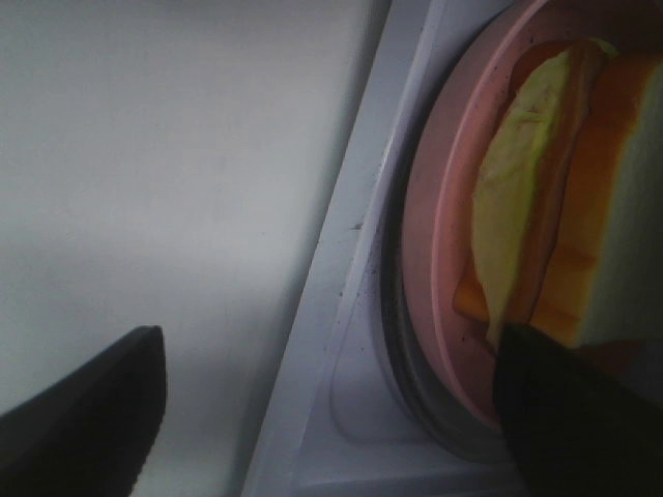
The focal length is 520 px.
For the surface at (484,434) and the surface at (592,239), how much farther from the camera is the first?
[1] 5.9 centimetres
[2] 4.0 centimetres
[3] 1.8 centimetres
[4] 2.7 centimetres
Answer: 2
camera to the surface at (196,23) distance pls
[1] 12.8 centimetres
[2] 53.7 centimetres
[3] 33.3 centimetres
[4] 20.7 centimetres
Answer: 4
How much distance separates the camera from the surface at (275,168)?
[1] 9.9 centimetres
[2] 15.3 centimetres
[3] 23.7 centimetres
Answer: 3
